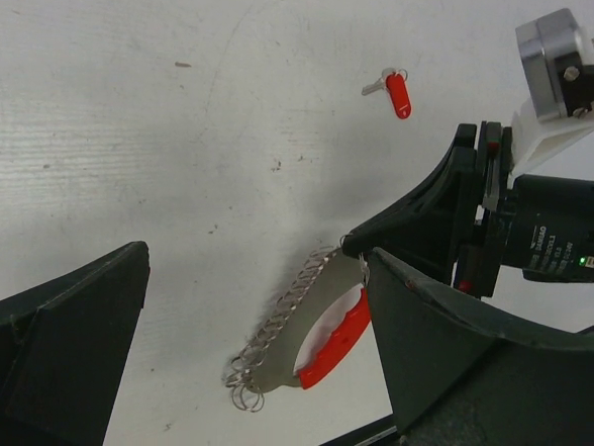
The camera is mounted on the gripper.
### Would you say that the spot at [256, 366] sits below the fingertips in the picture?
Yes.

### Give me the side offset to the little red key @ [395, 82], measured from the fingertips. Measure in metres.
Around 0.131 m to the right.

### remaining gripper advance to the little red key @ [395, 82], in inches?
Approx. 11.0 in.

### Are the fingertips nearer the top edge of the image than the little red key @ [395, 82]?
No.

